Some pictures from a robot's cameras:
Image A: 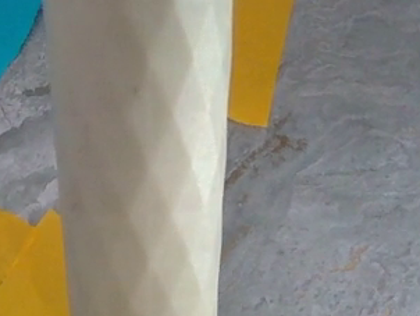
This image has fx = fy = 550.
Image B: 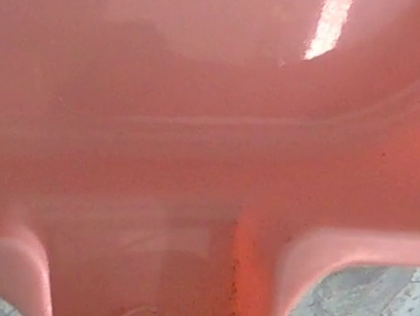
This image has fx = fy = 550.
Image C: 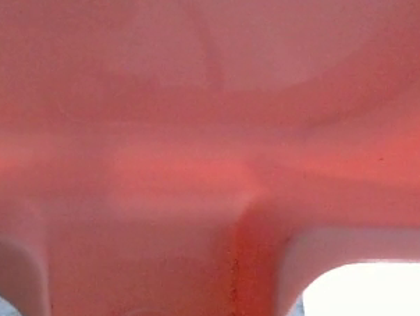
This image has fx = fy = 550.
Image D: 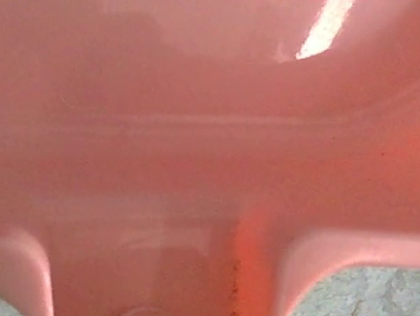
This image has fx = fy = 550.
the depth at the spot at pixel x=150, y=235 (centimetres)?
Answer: Roughly 6.0 centimetres from the viewpoint.
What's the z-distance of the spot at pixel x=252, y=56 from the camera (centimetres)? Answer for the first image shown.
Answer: Maybe 21.4 centimetres.
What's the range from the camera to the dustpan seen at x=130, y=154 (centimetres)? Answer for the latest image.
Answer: Looks like 7.7 centimetres.
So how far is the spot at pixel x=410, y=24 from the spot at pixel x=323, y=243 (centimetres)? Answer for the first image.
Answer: I get 9.4 centimetres.
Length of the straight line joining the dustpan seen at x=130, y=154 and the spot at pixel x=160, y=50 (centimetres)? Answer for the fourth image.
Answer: Best guess: 1.8 centimetres.
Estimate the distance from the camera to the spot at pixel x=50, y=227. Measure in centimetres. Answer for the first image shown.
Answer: Approximately 19.0 centimetres.
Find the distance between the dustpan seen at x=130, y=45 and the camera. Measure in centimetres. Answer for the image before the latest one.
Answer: 8.3 centimetres from the camera.
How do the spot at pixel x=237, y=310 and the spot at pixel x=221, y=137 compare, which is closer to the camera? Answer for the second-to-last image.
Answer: the spot at pixel x=237, y=310
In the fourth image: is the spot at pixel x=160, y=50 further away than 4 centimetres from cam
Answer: yep
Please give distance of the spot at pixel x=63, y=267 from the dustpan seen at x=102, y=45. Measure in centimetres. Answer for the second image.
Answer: ~4.3 centimetres
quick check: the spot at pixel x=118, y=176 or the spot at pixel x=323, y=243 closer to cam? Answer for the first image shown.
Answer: The spot at pixel x=118, y=176 is nearer.
